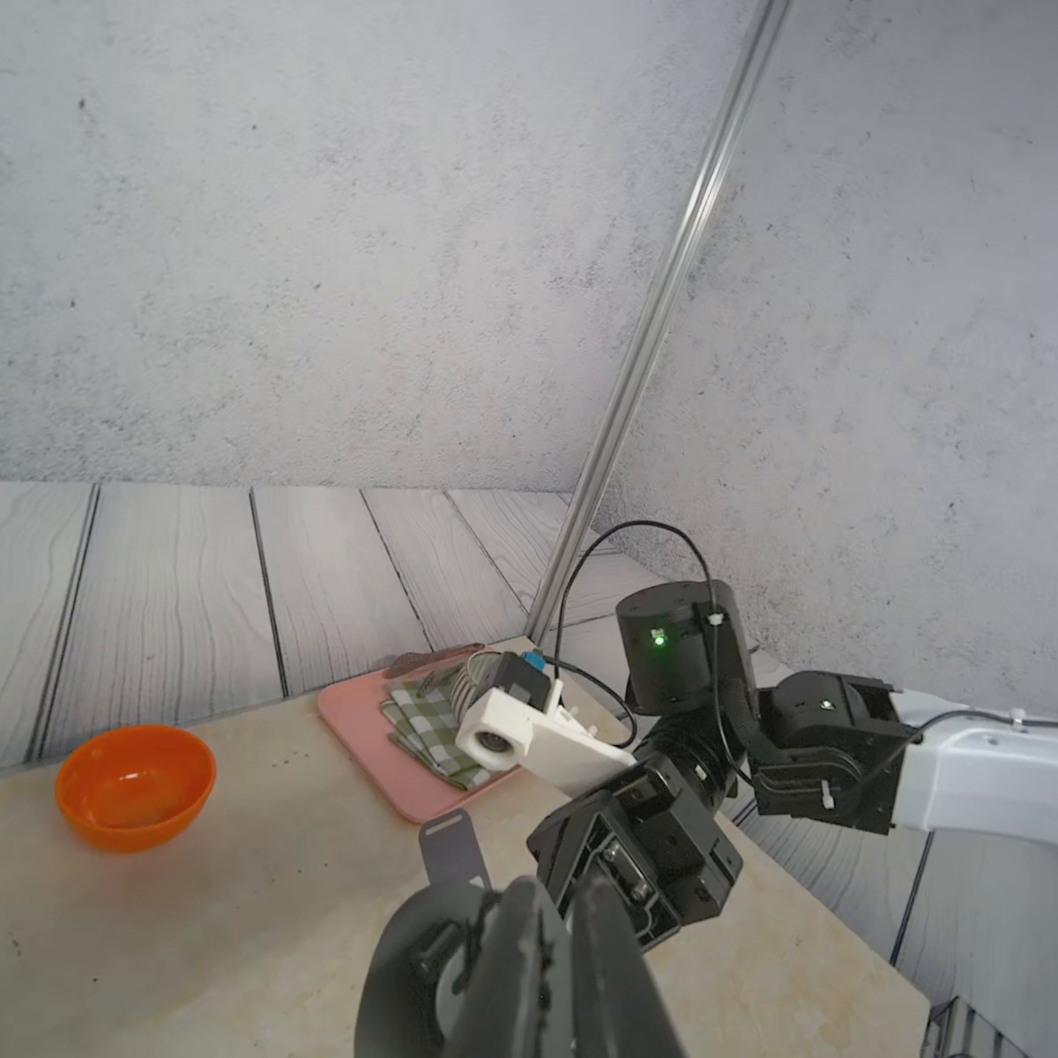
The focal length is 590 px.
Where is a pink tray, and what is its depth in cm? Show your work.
Pixel: (348, 703)
Edge pixels: (321, 694), (469, 800)
Span in pixels = sqrt((469 - 321)^2 + (800 - 694)^2) = 182 px
Real span: about 21.1 cm
Distance from the camera = focal length * real span / span in pixels = 590 * 21.1 / 182 = 68.4 cm
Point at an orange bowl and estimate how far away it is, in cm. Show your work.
Pixel: (137, 780)
Edge pixels: (119, 729), (157, 845)
Span in pixels = sqrt((157 - 119)^2 + (845 - 729)^2) = 122 px
Real span: about 10.4 cm
Distance from the camera = focal length * real span / span in pixels = 590 * 10.4 / 122 = 50.3 cm
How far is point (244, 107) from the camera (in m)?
0.467
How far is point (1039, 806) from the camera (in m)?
0.291
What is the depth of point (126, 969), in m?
0.424
